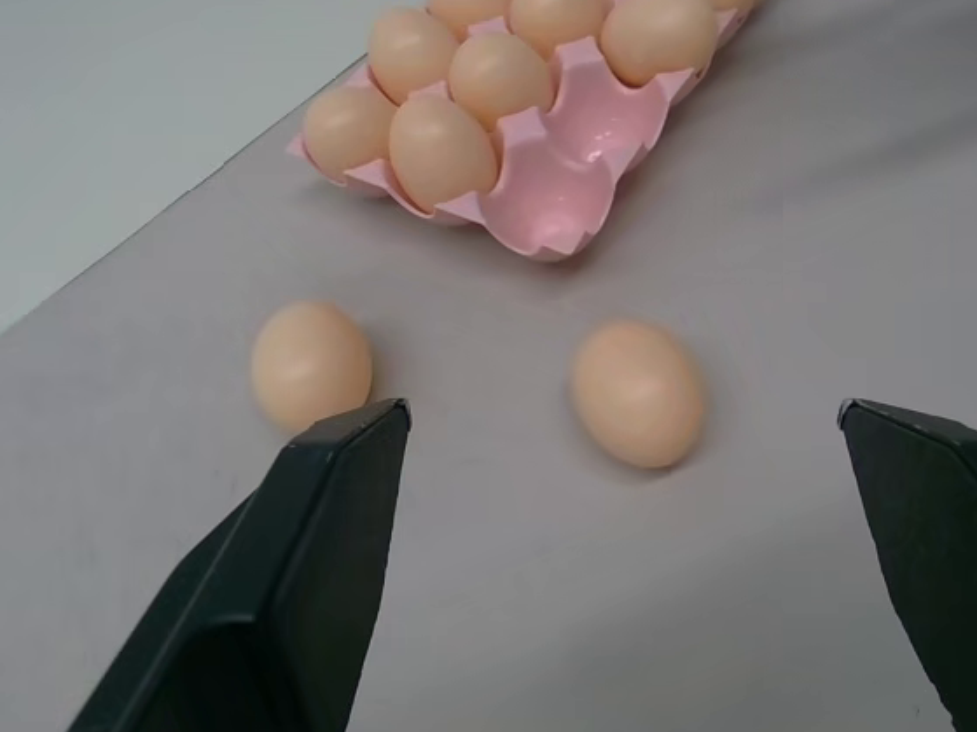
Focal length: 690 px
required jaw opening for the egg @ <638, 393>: 4.0 cm
